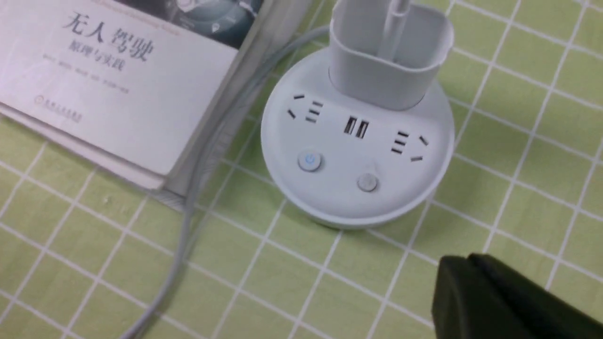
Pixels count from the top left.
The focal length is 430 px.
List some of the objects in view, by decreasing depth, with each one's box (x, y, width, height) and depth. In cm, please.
1. white book: [0, 0, 311, 195]; 29.8 cm
2. white round power strip: [261, 49, 194, 180]; 28.9 cm

